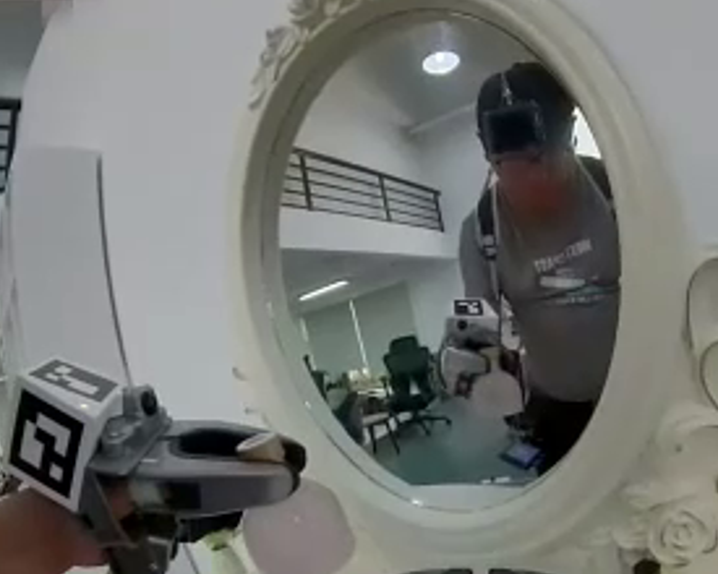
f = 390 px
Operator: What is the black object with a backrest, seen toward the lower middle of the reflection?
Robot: It is a black office chair.
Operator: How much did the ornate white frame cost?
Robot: I can't tell its price from the photo.
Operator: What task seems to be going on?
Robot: Someone seems to be using a hand-held gripper to hold a pale, rounded object up to the glass, perhaps to wipe it.
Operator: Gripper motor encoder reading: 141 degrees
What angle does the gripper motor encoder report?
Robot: The gripper motor encoder reports 141 degrees.
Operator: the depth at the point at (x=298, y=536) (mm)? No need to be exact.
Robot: 253
